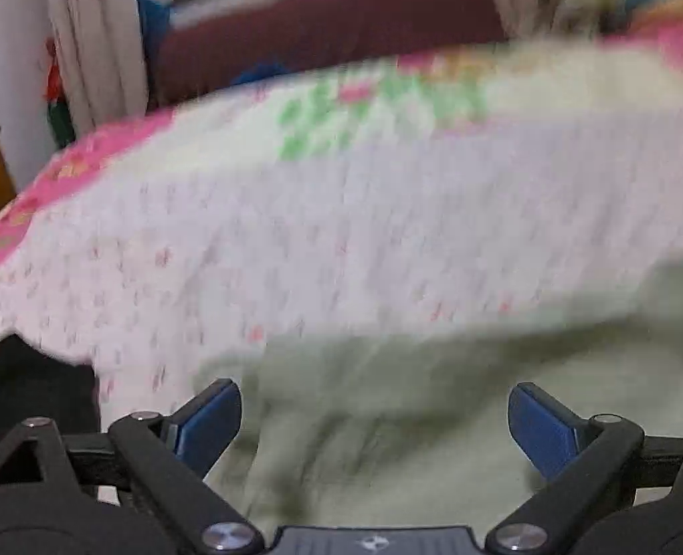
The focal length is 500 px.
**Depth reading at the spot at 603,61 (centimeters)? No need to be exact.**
80

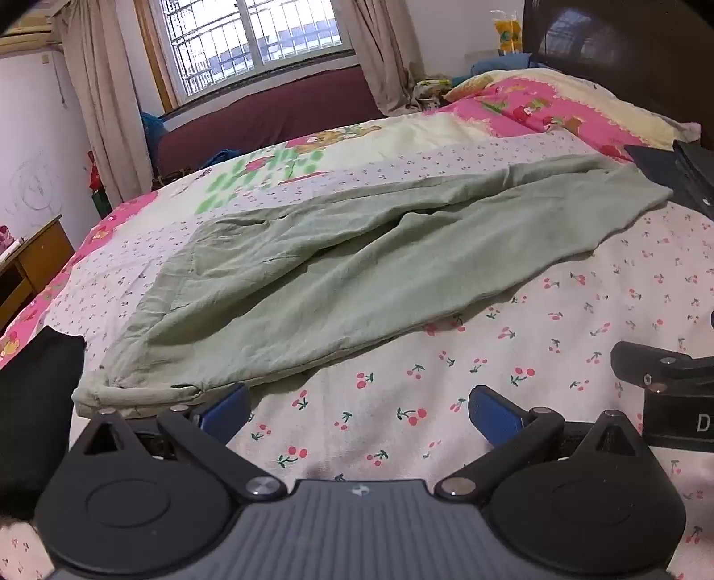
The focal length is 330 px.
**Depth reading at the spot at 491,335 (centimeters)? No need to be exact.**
23

